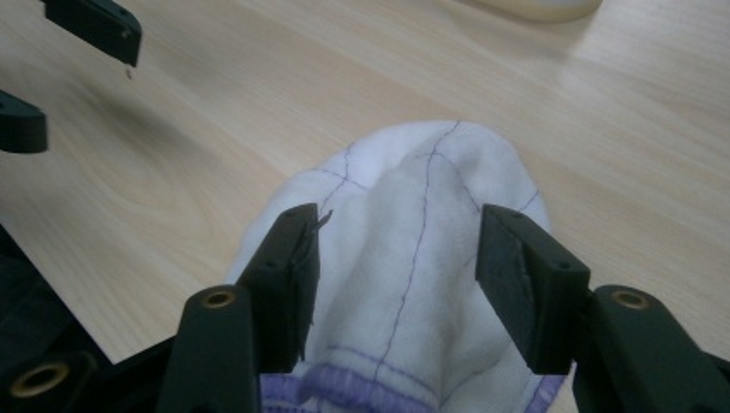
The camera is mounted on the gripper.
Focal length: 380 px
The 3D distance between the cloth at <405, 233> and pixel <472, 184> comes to 4.6 centimetres.
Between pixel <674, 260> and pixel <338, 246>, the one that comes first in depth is pixel <338, 246>.
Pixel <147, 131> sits 20.9 centimetres from the camera.
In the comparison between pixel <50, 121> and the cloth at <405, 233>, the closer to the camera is the cloth at <405, 233>.
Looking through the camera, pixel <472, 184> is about 12.7 centimetres away.
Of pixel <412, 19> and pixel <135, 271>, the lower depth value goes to pixel <135, 271>.
